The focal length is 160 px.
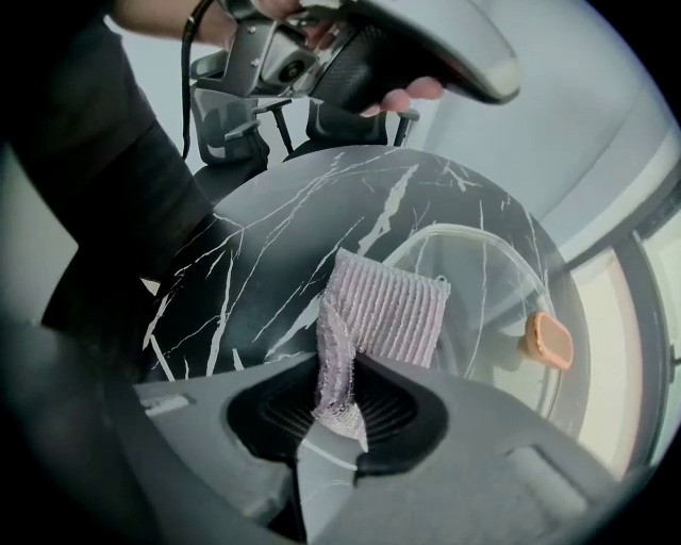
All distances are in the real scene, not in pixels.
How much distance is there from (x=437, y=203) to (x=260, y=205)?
0.255 metres

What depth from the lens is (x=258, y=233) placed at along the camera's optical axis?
6.70 inches

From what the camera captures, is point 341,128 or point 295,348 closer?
point 295,348

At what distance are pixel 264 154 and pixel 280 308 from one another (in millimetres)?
961

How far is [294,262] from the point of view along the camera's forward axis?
156mm

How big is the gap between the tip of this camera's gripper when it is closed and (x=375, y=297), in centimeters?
5.0

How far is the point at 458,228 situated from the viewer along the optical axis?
19.0cm

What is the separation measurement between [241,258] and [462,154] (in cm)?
90.7

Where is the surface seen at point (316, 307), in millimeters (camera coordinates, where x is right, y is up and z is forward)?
(-22, -30, 137)

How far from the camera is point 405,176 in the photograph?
0.239 meters

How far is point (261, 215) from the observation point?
183 mm

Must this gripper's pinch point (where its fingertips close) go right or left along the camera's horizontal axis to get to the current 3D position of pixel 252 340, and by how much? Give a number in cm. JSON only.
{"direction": "left", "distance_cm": 7.0}

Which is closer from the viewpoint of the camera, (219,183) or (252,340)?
(252,340)

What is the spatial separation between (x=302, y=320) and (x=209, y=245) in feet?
0.500

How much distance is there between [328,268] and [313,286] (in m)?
0.023

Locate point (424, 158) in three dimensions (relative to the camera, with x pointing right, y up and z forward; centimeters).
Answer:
(18.0, 25.4, 28.6)

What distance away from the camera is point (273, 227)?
0.175 m

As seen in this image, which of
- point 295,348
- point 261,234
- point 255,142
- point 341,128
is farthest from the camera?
point 341,128

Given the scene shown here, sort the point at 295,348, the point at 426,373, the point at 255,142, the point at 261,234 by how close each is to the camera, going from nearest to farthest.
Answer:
the point at 426,373 < the point at 295,348 < the point at 261,234 < the point at 255,142

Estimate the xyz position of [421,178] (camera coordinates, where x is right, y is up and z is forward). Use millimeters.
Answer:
(140, 167, 242)

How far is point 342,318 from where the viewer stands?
0.371 feet

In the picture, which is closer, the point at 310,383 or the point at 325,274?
the point at 310,383

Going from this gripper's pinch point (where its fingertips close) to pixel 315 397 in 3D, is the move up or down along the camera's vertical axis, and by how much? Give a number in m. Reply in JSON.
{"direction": "down", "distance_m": 0.027}

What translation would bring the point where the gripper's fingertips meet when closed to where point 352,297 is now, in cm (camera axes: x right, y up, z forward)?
(1.5, 3.4, 1.6)

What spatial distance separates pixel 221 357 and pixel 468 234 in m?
0.319

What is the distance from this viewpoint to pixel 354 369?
95 millimetres

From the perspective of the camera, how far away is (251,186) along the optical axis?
0.693 feet
